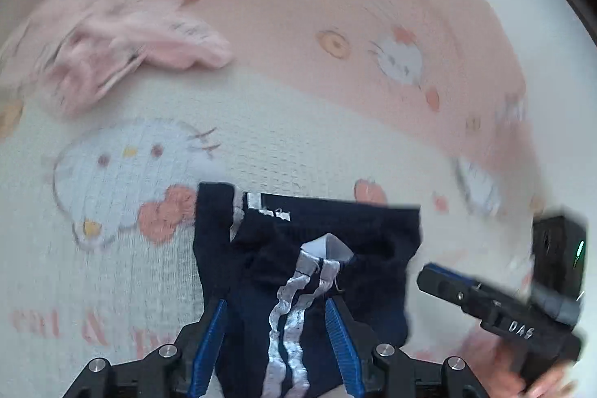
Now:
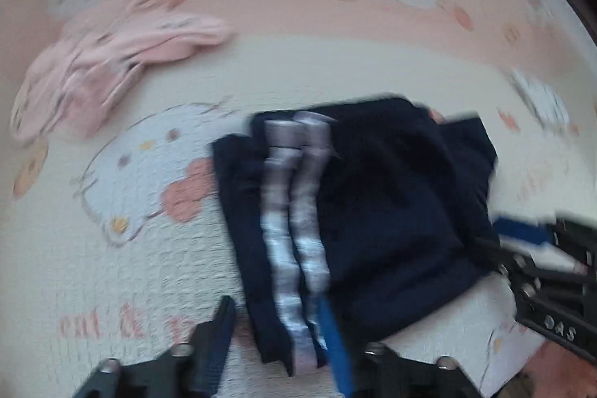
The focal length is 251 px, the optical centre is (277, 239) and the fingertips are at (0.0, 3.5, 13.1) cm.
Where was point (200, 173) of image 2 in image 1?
[178, 199]
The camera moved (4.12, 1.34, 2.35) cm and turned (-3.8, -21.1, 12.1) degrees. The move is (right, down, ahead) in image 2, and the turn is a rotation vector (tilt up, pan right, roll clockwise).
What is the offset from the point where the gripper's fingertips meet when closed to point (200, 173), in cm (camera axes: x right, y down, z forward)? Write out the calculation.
Match in image 1: (178, 199)
Lens distortion: small
Without the rotation = (178, 199) rotated by (3.8, 21.1, -12.1) degrees = (267, 196)
Shift in x = 267 - 200 = 67 px
Pixels from centre = 267 - 277 = -10 px
Depth = (focal length × move right - pixels from centre × move ahead) / shift = (251 × 4.12 - (-10) × 2.35) / 67 = (1034.12 - (-23.5)) / 67 = 1057.62 / 67 = 15.8 cm
Right of the camera ≈ -5.1 cm
Down from the camera ≈ -4.4 cm
Offset = (right, down, depth) - fingertips = (-5.1, -4.4, 15.8) - (0.0, 3.5, 13.1) = (-5.1, -7.9, 2.7) cm
Between the fingers? no
